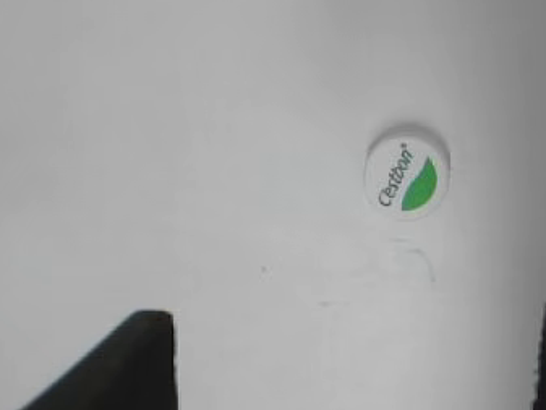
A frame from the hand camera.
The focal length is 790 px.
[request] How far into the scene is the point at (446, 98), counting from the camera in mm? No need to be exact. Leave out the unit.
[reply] 274
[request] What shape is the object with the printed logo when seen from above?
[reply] Round, like a disc
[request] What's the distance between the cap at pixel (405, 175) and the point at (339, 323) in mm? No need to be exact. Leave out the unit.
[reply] 63
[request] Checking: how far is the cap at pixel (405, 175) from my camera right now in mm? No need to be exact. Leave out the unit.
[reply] 279
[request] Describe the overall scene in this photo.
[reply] A small white bottle cap with a green leaf-like mark and dark lettering sits on a plain, pale surface. The surface has a few faint marks on it. Dark parts, probably of the gripper, poke in at the lower left and right edge.
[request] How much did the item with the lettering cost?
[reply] Can't tell from the photo
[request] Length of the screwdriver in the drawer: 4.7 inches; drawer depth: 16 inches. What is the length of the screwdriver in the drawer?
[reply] 4.7 inches
